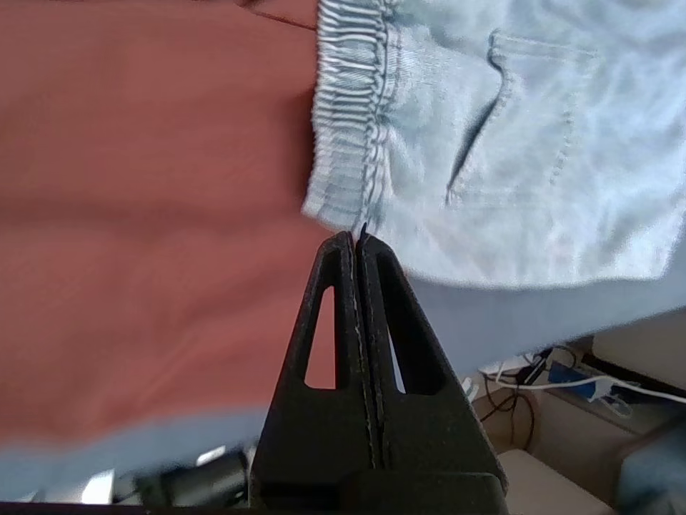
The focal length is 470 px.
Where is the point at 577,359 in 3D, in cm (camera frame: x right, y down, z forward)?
(65.1, 28.5, 133.4)

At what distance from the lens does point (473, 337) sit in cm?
44.8

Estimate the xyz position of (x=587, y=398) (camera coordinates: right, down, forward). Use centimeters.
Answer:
(66.2, 38.5, 129.9)

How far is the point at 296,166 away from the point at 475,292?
0.697ft

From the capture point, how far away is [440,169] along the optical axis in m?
0.347

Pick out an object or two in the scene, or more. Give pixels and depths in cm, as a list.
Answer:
- red cloth [68,200]: 23.6 cm
- denim pocket [534,142]: 39.2 cm

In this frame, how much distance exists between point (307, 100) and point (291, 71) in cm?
2.1

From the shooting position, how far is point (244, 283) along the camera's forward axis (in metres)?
0.314

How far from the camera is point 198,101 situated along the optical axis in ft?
0.845

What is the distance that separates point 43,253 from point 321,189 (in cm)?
16.5

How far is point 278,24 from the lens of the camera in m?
0.268

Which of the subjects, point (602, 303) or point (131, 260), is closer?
point (131, 260)

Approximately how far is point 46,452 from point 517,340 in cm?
42.4

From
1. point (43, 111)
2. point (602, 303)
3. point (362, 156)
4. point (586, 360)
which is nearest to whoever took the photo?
point (43, 111)

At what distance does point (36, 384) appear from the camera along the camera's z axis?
244 mm

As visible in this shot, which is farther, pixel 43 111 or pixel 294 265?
pixel 294 265

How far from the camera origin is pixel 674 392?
114.7 centimetres

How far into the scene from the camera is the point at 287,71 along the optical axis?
279 millimetres
